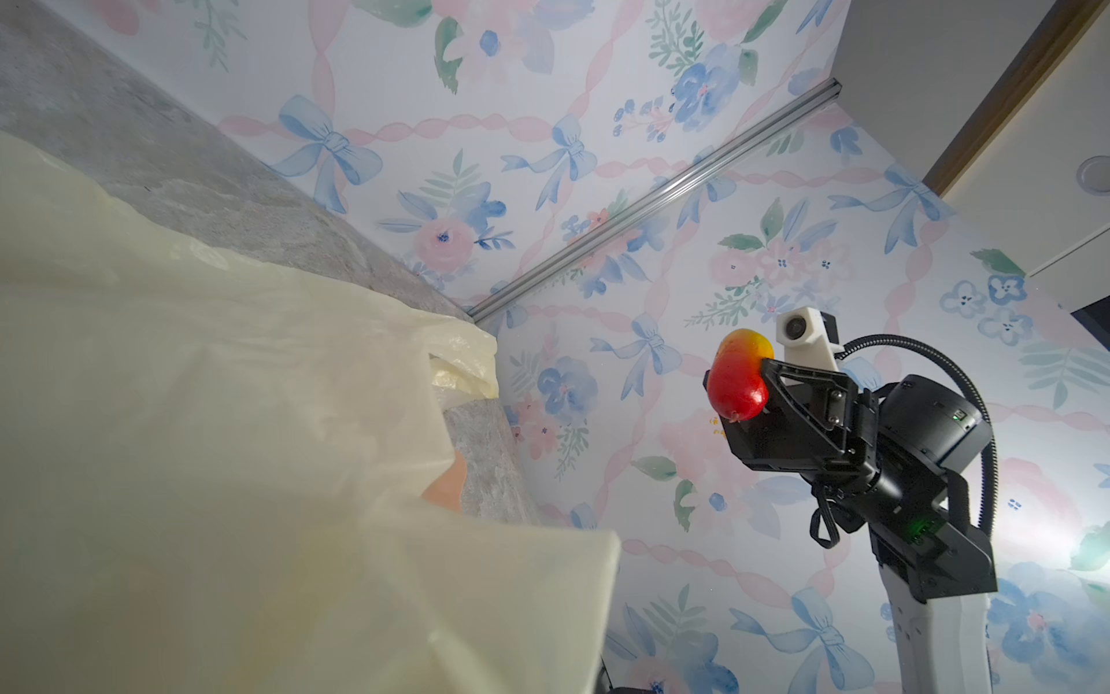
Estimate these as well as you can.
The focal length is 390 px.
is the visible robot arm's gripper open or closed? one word Closed
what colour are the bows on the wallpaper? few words Light blue
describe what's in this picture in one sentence A black and white robot arm holds a red and yellow mango-like fruit in front of floral wallpaper, with a pale yellow plastic bag or sheet filling the near left side of the view.
